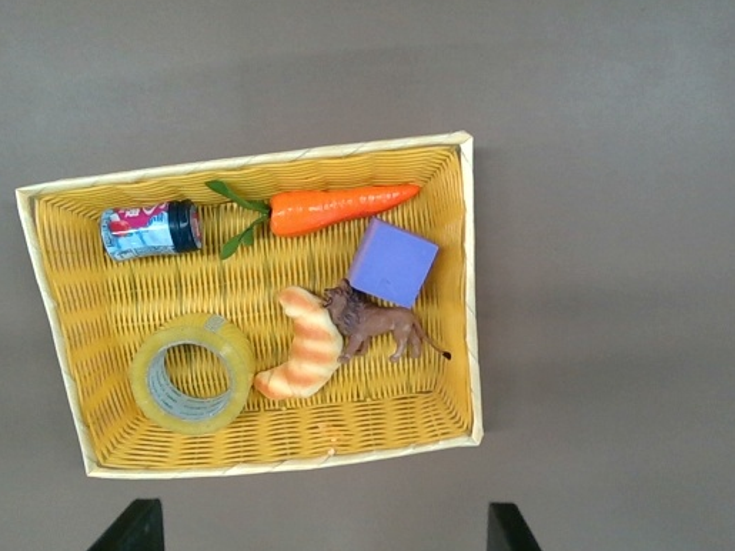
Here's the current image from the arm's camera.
Query: Which direction, right or left as seen in the image, should the tape be nudged to get it closer to the carrot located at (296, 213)?
Result: right
Query: Suppose the picture is shown in a mirror. Does the tape then appear on the right?
Result: yes
